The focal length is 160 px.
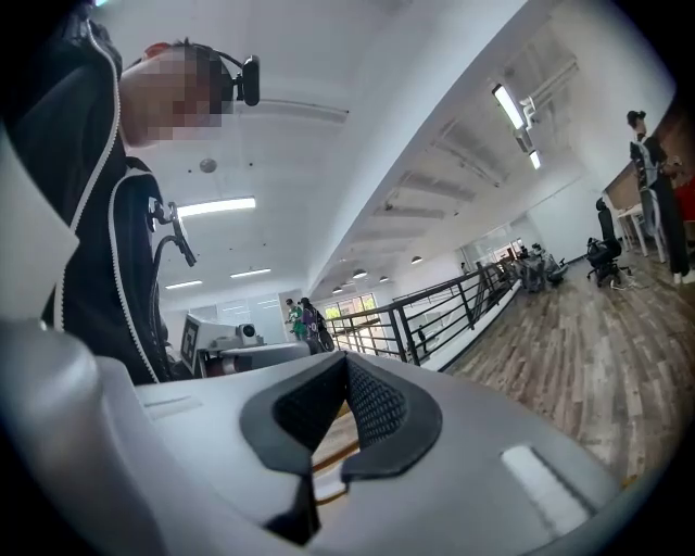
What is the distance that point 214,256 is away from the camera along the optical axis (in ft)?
13.85

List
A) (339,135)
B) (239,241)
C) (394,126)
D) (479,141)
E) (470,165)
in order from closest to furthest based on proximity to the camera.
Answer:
(394,126)
(339,135)
(479,141)
(470,165)
(239,241)

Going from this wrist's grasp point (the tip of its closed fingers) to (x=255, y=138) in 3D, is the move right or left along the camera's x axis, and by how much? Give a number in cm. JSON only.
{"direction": "left", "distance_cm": 130.4}

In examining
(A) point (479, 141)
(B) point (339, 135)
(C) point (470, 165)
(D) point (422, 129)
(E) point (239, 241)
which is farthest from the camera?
(E) point (239, 241)

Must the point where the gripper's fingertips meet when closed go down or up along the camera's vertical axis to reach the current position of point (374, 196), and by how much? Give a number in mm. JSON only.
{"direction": "up", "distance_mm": 827}

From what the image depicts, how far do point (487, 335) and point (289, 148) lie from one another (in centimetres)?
418.0

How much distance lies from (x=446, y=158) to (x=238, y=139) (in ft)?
13.04

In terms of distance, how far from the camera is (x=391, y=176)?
4.525ft

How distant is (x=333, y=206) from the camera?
8.467ft

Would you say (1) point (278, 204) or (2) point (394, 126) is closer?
(2) point (394, 126)

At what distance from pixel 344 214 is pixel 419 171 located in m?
2.50

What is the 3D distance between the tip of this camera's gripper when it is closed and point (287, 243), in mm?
5226

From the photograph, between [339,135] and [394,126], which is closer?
[394,126]

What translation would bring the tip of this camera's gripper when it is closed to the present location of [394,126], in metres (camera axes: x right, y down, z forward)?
(0.398, -1.291, 1.010)

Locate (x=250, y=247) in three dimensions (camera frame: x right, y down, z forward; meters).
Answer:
(-2.905, -0.700, 4.399)

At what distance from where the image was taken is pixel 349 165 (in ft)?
6.32

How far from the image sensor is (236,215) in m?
3.06

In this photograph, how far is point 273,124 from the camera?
5.420 ft

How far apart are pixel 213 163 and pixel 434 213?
650.0cm

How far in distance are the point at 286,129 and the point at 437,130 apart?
78.26 inches

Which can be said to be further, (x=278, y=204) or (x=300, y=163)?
(x=278, y=204)

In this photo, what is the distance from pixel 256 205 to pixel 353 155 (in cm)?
233.9

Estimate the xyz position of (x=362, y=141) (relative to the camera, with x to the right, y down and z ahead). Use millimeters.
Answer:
(147, -1458, 1577)

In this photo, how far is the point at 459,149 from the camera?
2.52 m

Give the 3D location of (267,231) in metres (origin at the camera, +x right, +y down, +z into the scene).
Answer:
(-2.135, -1.023, 4.004)

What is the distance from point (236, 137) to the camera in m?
1.61

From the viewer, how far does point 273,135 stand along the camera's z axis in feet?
5.94
